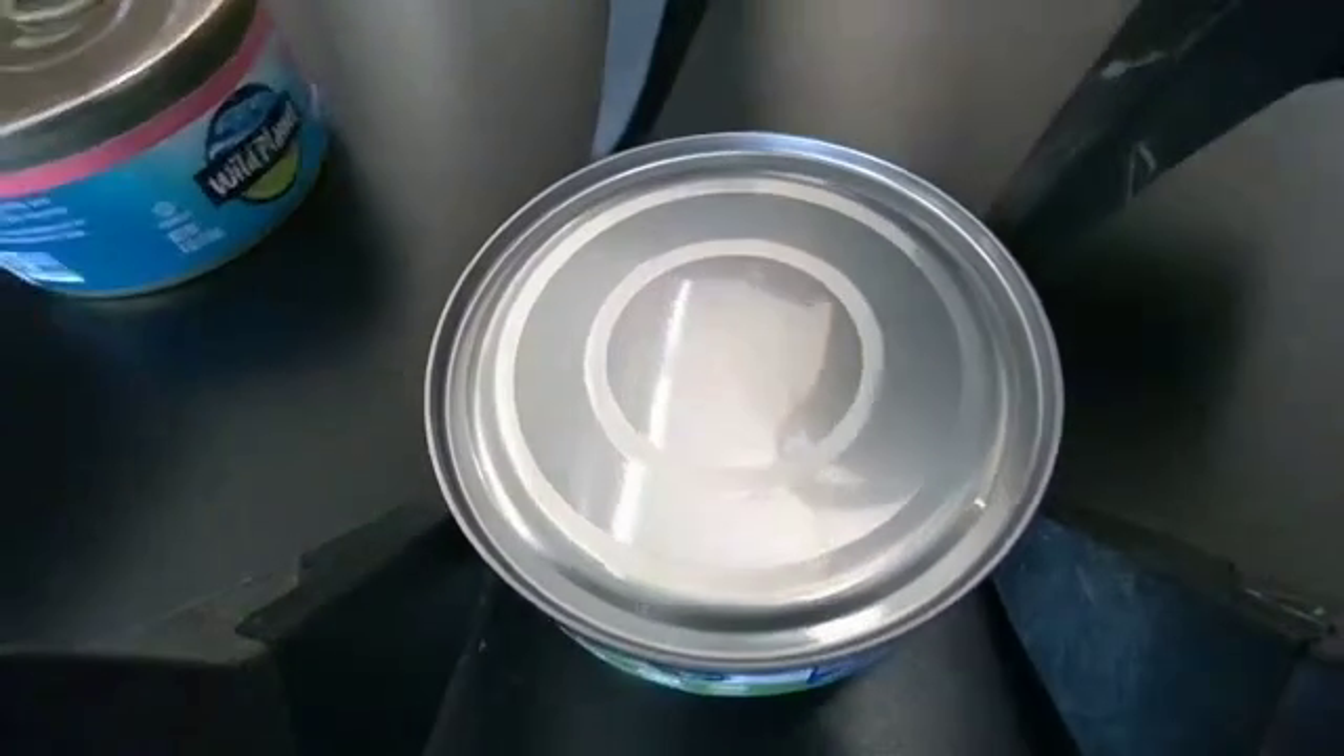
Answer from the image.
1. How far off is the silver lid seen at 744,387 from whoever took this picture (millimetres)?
Roughly 86 mm
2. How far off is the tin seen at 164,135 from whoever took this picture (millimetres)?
Roughly 129 mm
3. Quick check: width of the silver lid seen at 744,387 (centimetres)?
Roughly 7.8 cm
